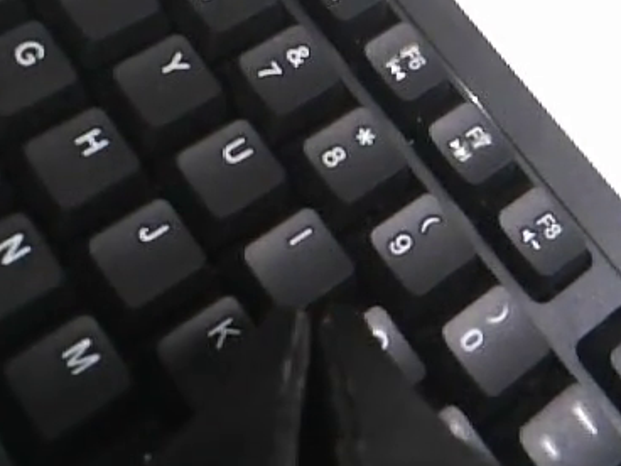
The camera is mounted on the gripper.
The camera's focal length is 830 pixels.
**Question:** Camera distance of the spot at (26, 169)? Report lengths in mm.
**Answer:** Its depth is about 131 mm.

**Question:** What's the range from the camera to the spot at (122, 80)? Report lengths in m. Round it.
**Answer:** Somewhere near 0.14 m.

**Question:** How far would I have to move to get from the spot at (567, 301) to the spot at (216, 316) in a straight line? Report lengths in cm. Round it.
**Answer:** Straight line: 6 cm.

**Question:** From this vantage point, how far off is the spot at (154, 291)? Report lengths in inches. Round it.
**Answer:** Roughly 5 in.

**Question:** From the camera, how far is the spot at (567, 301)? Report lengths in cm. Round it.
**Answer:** 14 cm.

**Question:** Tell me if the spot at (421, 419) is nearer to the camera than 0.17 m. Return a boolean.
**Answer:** True

